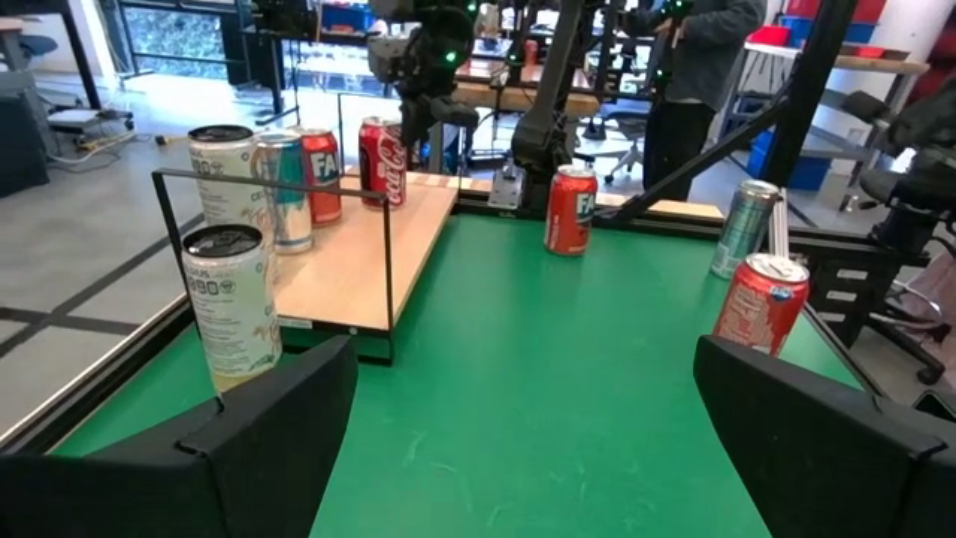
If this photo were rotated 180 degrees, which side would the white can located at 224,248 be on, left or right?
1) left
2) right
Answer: 2) right
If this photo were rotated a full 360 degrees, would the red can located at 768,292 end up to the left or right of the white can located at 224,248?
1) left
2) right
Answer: 2) right
